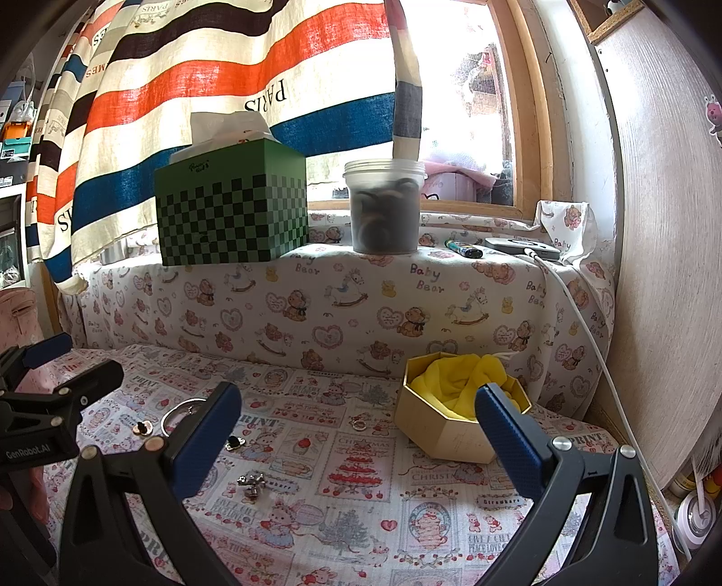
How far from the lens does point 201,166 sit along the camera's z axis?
0.24 metres

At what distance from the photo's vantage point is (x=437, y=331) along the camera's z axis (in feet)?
0.97

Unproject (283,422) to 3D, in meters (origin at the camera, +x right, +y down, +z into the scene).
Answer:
(-0.072, 0.113, 0.240)

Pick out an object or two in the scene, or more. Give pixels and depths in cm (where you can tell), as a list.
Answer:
- box (447,433): 17.7 cm
- small ring (360,424)

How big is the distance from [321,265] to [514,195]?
34.9 cm

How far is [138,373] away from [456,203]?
21.21 inches

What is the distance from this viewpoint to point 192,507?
5.19 inches

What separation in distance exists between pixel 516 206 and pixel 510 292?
0.704 ft

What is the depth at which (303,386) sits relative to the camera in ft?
0.98

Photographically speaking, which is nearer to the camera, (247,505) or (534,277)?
(247,505)

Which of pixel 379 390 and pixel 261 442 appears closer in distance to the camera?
pixel 261 442

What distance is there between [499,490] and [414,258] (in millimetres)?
230

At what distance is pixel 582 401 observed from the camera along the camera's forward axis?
263mm

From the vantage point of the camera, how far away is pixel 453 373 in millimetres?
272

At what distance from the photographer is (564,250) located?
0.961ft

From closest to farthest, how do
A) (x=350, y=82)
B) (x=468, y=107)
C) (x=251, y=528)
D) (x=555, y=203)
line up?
(x=251, y=528), (x=350, y=82), (x=555, y=203), (x=468, y=107)

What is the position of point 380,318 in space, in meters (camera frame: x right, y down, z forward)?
(0.023, 0.016, 0.301)

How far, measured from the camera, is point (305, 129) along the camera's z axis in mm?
317
